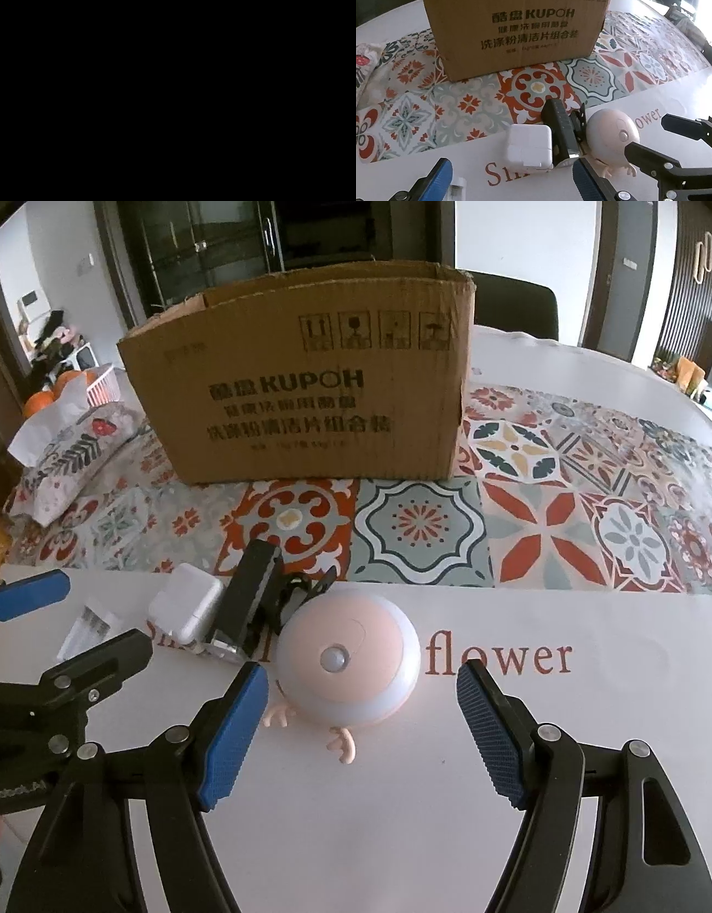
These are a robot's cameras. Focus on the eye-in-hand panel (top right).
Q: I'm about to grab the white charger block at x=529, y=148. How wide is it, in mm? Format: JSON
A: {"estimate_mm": 42}
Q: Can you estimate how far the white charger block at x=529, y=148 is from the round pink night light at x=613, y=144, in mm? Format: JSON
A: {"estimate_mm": 87}
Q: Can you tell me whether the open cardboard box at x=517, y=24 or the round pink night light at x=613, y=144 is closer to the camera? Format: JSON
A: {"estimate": "round pink night light"}
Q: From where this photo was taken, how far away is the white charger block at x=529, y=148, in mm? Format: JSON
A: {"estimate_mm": 156}
